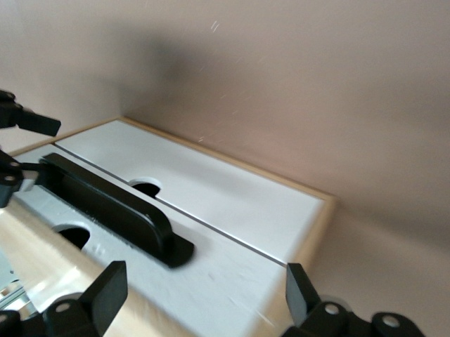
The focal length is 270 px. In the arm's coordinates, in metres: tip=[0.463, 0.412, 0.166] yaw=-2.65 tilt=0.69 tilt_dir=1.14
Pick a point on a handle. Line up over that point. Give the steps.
Handle: at (112, 204)
Going straight down, the gripper lands at: (302, 161)
Gap right in the picture ≈ -0.102 m
Gap up in the picture ≈ 0.002 m
Picture right, in the arm's axes = (cos(yaw), sin(yaw)) = (cos(-2.65), sin(-2.65)) = (-0.882, -0.472)
Picture up, in the arm's axes = (-sin(yaw), cos(yaw)) = (0.472, -0.882)
Move = gap right · picture right + gap up · picture up = -0.102 · (-0.882, -0.472) + 0.002 · (0.472, -0.882) = (0.091, 0.046) m
Goal = tip + move = (0.463, 0.412) + (0.091, 0.046) = (0.554, 0.458) m
Length of the move = √(0.091² + 0.046²) = 0.102 m
Lined up to begin with (within 0.02 m)? 0.102 ≥ 0.02, so no
